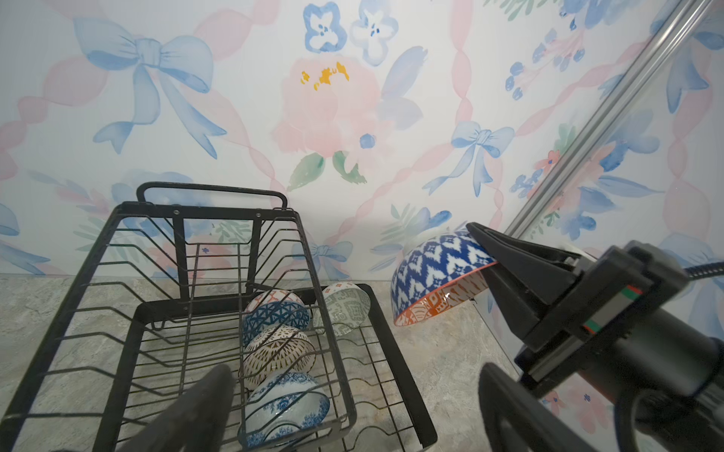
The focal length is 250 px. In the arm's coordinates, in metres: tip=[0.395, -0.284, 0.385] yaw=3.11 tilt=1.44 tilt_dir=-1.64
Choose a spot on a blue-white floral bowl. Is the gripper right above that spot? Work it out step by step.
Blue-white floral bowl: at (438, 278)
Where the gripper would land: below the picture
Error right in the picture ~ 0.068 m
Error up in the picture ~ 0.084 m
Picture right, in the arm's axes = (cos(yaw), sin(yaw)) = (cos(3.11), sin(3.11)) = (-1.000, 0.032)
Picture up, in the arm's axes = (-sin(yaw), cos(yaw)) = (-0.032, -1.000)
Move = error right * picture right + error up * picture up = 0.068 * (-1.000, 0.032) + 0.084 * (-0.032, -1.000) = (-0.071, -0.082) m
New position = tip + move = (0.395, -0.284) + (-0.071, -0.082) = (0.324, -0.366) m
Distance to move = sqrt((-0.071)**2 + (-0.082)**2) = 0.108 m
Lined up (within 0.02 m)? 0.108 >= 0.02, so no
